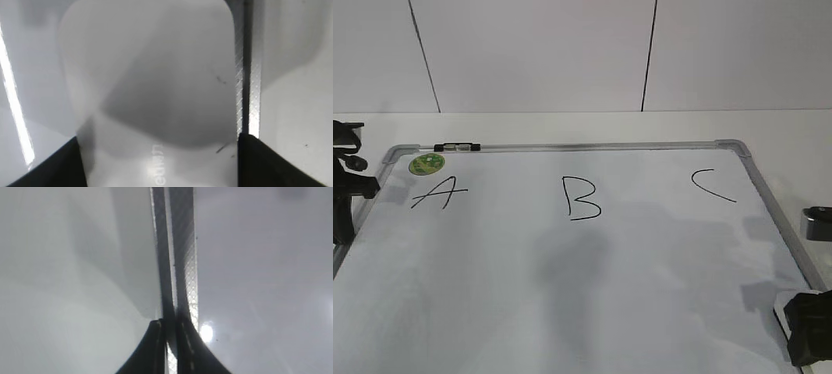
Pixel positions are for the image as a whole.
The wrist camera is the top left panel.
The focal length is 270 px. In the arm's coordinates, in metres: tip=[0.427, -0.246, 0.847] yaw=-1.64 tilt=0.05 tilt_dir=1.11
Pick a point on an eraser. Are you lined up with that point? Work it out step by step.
Eraser: at (152, 111)
Going straight down, the gripper lands at: (162, 152)
Offset right in the image ~ -0.003 m
Offset up in the image ~ 0.026 m
Image right, in the arm's axes = (cos(yaw), sin(yaw)) = (cos(-1.64), sin(-1.64)) = (-0.069, -0.998)
Image up, in the arm's axes = (-sin(yaw), cos(yaw)) = (0.998, -0.069)
Move = offset right * image right + offset up * image up = -0.003 * (-0.069, -0.998) + 0.026 * (0.998, -0.069) = (0.026, 0.001) m
Target = tip + move = (0.427, -0.246) + (0.026, 0.001) = (0.453, -0.245) m
Length of the move = sqrt(0.026**2 + 0.001**2) = 0.026 m
Lined up (within 0.02 m)? 0.026 >= 0.02, so no
